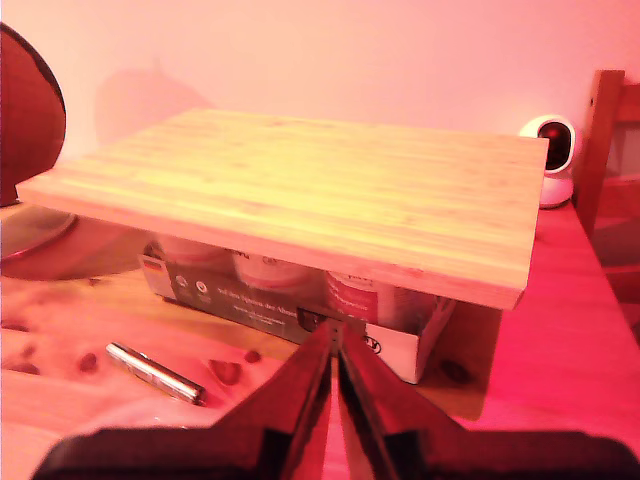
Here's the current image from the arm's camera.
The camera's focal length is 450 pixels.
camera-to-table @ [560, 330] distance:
439mm.
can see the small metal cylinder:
True.
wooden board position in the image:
[300, 195]
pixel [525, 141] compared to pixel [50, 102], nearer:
Pixel [525, 141].
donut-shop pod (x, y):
Can't see any donut-shop pod.
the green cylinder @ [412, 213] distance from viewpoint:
Not in frame.
